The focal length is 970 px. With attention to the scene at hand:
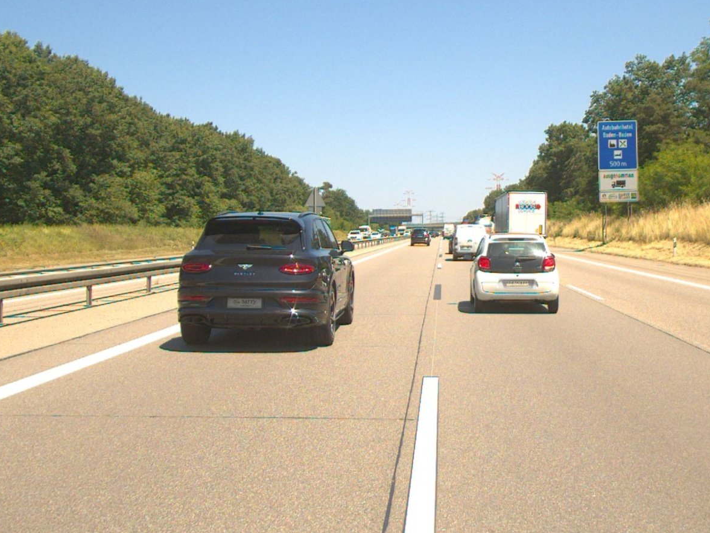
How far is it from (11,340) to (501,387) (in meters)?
7.53

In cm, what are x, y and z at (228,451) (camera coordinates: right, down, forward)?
(-86, 121, 683)

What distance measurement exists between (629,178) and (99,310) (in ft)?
202

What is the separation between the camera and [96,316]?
1723 cm

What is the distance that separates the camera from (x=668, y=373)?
991 cm

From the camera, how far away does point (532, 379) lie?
9.81 m

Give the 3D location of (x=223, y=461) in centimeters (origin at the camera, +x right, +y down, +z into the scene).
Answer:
(-86, 122, 653)

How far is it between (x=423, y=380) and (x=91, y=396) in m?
3.15

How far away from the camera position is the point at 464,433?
7.24 meters

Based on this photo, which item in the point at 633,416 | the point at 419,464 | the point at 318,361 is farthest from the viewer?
the point at 318,361

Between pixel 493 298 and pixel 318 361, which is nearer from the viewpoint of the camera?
pixel 318 361

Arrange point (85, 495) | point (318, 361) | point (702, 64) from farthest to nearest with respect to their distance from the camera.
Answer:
point (702, 64), point (318, 361), point (85, 495)

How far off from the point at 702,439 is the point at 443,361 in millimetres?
4441

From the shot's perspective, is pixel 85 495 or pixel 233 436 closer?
pixel 85 495

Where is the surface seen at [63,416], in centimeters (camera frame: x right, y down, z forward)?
(-237, 116, 819)

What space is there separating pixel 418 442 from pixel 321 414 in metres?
1.32

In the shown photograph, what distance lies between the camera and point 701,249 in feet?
151

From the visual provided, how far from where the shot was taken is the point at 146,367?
1091cm

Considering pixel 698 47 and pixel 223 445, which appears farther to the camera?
pixel 698 47

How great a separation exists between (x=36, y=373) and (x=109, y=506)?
530 cm

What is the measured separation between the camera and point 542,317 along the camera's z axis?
1664 cm

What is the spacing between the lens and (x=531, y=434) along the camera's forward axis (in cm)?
711

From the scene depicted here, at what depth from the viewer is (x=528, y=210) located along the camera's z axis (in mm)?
62536
